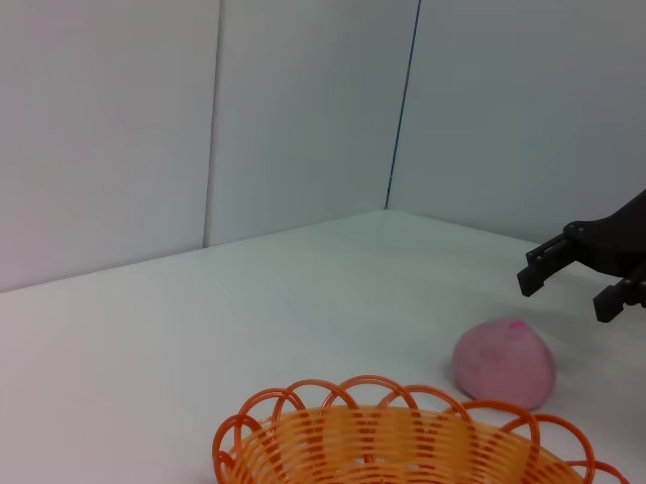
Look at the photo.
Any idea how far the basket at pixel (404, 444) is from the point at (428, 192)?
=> 59.4 cm.
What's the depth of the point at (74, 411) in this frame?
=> 32.9 cm.
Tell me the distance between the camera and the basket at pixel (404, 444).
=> 30.4 cm.
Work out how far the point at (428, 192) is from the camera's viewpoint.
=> 86.1 cm.
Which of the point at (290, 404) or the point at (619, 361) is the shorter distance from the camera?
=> The point at (290, 404).
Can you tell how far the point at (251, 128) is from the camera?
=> 60.6 cm.
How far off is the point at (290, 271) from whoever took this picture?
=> 58.6 cm.
